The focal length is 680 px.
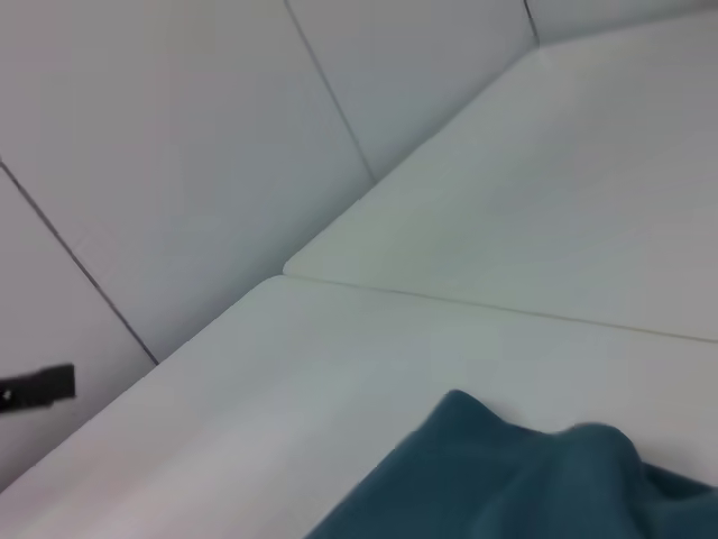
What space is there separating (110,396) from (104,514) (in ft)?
0.831

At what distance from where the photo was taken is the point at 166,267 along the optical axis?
2.681 feet

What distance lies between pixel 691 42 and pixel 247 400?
0.654 meters

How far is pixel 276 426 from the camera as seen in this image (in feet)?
1.824

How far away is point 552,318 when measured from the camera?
50.2cm

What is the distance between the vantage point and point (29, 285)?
28.89 inches

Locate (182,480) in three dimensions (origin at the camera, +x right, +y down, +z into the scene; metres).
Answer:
(-0.149, 0.169, 0.557)

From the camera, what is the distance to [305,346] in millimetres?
647

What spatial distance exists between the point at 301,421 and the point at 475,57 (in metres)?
0.684

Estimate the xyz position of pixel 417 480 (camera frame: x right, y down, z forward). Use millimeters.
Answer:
(33, 130, 429)

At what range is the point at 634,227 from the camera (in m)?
0.550

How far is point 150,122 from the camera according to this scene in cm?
77.9

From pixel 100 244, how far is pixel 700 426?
63.5cm

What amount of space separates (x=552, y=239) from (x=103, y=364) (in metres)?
0.523

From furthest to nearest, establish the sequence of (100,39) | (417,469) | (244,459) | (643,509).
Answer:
(100,39) → (244,459) → (417,469) → (643,509)

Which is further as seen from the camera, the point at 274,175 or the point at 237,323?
the point at 274,175

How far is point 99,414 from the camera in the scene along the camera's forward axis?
73.6cm

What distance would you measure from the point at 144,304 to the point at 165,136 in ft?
0.653

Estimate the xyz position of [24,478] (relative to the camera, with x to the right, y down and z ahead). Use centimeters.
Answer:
(-34.4, 20.8, 69.3)

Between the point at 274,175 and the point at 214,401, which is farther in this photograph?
the point at 274,175

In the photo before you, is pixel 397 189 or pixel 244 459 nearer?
pixel 244 459

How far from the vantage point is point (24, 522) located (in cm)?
61.7

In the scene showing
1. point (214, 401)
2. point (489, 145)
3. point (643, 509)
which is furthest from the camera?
point (489, 145)
